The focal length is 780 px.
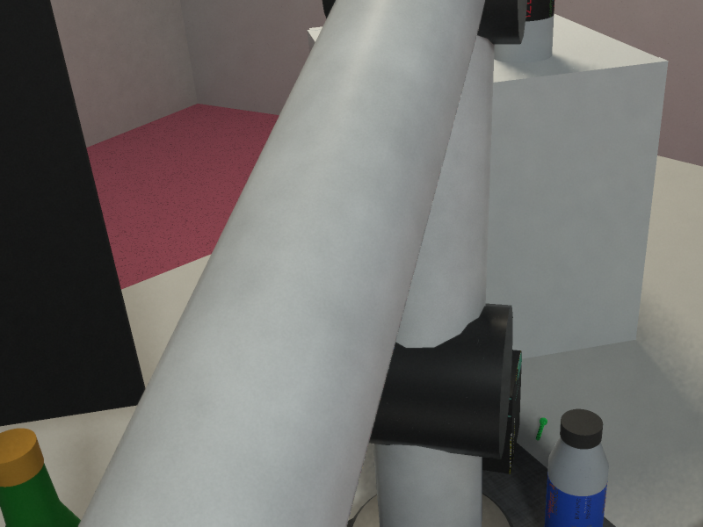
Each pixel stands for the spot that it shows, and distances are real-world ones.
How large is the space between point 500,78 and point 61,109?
1.307 ft

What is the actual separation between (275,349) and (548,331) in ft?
2.180

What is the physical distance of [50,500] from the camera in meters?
0.458

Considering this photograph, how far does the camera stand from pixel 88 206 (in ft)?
1.811

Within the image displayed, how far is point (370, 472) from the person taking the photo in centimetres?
72.9

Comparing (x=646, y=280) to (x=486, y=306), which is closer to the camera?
(x=486, y=306)

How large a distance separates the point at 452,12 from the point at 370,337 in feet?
0.634

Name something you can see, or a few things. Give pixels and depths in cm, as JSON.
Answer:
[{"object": "bottle", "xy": [577, 472], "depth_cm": 57.3}]

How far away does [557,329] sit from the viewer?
860mm

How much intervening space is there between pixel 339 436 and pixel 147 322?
80.2cm

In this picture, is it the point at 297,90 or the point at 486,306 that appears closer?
the point at 297,90

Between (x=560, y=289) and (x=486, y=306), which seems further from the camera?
(x=560, y=289)

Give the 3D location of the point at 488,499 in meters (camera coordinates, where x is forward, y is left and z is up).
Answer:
(0.639, -0.112, -0.194)

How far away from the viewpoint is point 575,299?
0.846 m

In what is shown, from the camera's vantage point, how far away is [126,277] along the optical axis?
271.8cm

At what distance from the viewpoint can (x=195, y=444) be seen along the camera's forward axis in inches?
8.70

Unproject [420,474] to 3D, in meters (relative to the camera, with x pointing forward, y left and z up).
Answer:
(0.529, -0.047, -0.143)

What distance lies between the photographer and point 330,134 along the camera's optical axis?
306 millimetres
